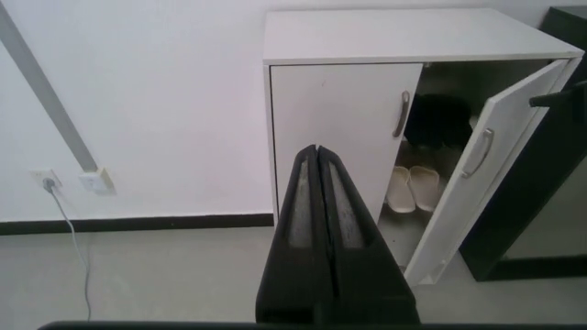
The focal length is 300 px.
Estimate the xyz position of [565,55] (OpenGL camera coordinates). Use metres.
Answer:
(0.429, 0.178, -0.472)

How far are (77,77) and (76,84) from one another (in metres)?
0.02

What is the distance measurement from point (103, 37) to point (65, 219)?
0.72 meters

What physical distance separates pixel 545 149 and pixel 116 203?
49.07 inches

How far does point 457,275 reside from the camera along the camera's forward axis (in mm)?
1002

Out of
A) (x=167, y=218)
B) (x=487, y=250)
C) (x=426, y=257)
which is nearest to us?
(x=426, y=257)

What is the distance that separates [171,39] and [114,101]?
23.9 cm

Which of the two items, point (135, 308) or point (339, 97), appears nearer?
point (339, 97)

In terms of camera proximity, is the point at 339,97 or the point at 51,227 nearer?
the point at 339,97

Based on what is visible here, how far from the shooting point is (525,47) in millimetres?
485

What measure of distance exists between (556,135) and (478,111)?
0.554 ft

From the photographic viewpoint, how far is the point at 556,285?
3.278 feet

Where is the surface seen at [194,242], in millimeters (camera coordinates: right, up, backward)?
(-352, -266, -1081)

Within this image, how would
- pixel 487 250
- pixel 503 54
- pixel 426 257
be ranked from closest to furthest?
pixel 503 54, pixel 426 257, pixel 487 250

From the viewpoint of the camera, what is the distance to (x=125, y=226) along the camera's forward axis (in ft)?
3.60

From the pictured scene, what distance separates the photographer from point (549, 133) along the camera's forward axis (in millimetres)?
684

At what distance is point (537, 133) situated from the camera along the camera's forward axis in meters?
0.71

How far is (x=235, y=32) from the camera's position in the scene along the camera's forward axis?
68.1cm

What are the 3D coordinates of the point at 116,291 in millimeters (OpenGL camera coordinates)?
(-565, -397, -960)

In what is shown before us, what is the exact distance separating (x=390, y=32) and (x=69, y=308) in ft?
3.84

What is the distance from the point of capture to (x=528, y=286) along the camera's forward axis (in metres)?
0.99

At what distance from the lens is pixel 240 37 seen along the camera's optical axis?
2.259ft

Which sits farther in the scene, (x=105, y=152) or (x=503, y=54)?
(x=105, y=152)
